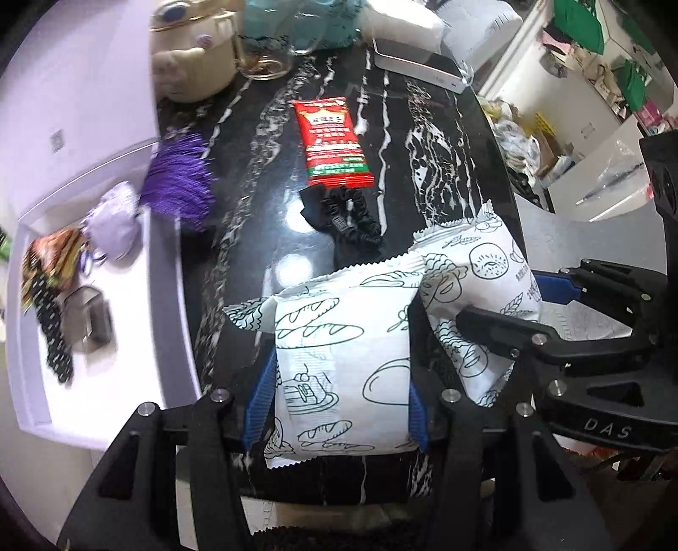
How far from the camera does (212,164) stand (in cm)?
21.5

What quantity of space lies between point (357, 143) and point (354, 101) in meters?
0.09

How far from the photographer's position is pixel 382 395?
80 millimetres

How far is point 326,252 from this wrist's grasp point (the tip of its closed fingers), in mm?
93

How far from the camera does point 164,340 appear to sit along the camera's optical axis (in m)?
0.14

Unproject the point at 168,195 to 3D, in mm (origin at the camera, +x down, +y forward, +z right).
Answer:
(-52, 139, -110)

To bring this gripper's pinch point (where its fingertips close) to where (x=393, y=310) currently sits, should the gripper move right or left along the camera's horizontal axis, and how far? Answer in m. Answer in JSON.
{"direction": "right", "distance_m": 0.020}

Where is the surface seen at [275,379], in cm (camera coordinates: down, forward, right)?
(4.0, 9.2, -2.3)

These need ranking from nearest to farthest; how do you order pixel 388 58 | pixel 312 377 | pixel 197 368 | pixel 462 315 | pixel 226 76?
pixel 312 377
pixel 462 315
pixel 197 368
pixel 226 76
pixel 388 58

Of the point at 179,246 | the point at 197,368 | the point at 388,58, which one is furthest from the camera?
the point at 388,58

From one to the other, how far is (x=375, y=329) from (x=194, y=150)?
16.7cm

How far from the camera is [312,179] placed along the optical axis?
0.22 m

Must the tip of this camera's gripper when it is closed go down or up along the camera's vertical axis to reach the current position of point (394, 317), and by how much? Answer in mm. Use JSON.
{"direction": "up", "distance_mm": 20}

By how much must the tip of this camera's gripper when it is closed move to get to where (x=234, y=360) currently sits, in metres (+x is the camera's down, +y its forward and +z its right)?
(0.028, 0.043, -0.074)

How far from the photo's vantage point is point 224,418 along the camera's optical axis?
6.5 centimetres

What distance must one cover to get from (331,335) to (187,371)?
0.14 meters

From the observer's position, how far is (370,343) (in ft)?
0.27

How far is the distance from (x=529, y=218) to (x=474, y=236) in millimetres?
742

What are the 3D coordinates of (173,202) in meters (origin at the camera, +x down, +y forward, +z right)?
(-0.047, 0.140, -0.106)

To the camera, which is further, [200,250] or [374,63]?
[374,63]

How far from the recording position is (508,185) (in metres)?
0.27

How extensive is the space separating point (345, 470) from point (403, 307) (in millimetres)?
160

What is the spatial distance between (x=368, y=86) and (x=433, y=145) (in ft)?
0.42

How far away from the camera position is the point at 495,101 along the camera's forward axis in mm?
1460

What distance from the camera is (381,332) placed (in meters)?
0.08

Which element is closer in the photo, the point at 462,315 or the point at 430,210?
the point at 462,315
